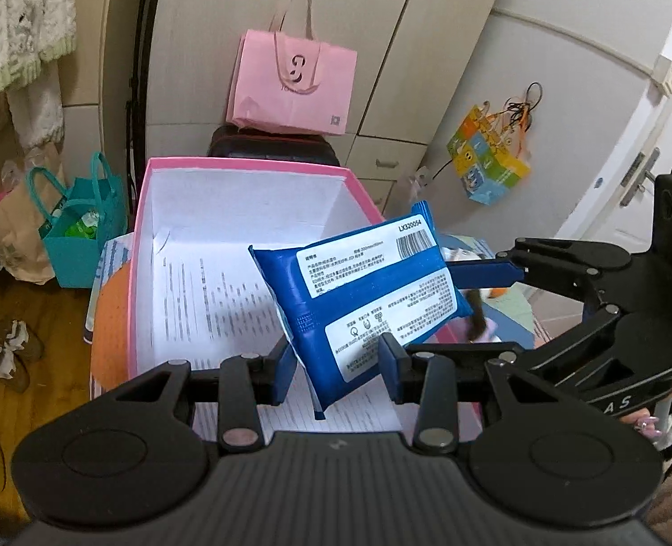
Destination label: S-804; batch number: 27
camera distance: the blue wet-wipe pack at pixel 359,309 less than point 95,233?

Yes

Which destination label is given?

The destination label is S-804.

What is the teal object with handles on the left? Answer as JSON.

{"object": "bag"}

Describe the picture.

A black gripper holds a blue packet with white printed labels over an open white box with a pink rim, in a room with bags, cabinets and a door.

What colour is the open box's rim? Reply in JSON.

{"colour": "pink"}

how far away is point 422,80 from the camera in this shot
Reply in plain English.

Its depth is about 99.8 centimetres.

Estimate depth: point 90,141. Reply in plain English.

Close to 81.3 centimetres.

